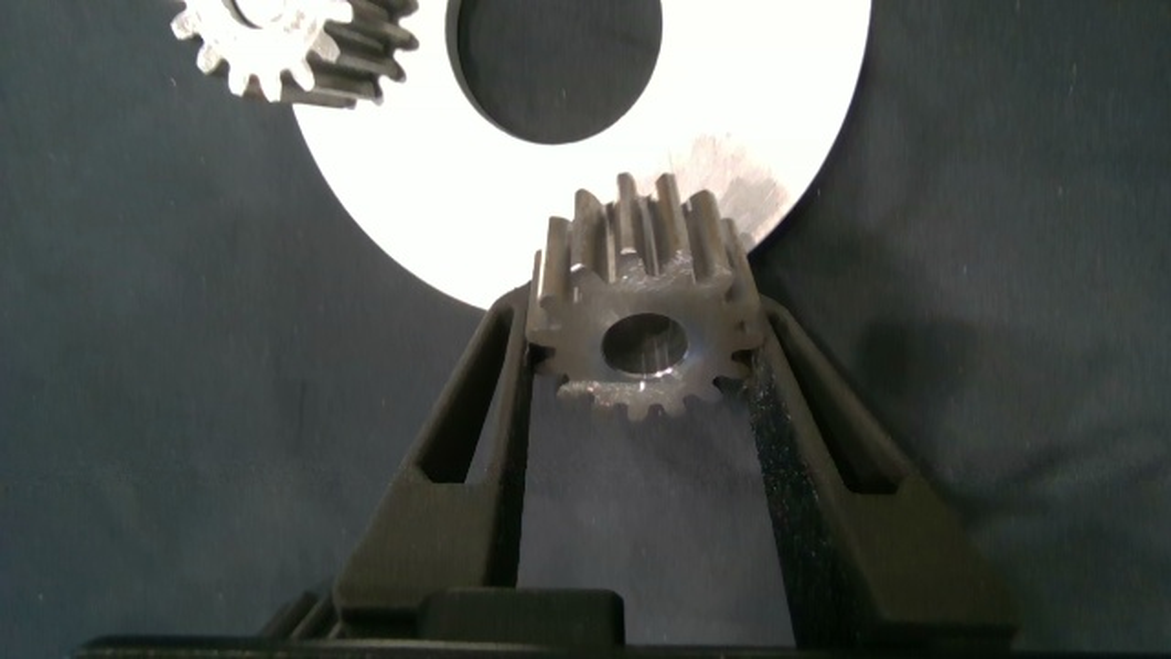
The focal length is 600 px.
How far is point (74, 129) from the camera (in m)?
0.172
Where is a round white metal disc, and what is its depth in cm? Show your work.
Location: (452, 191)
Endpoints: (313, 153), (826, 153)
Size in the image = 826 - 313 = 513 px
Real size ≈ 12.3 cm
Depth = focal length * real size / size in the image = 600 * 12.3 / 513 = 14.4 cm
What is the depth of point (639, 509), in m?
0.179
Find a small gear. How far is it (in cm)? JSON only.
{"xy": [302, 48], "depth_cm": 11.2}
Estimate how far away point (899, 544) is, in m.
0.070
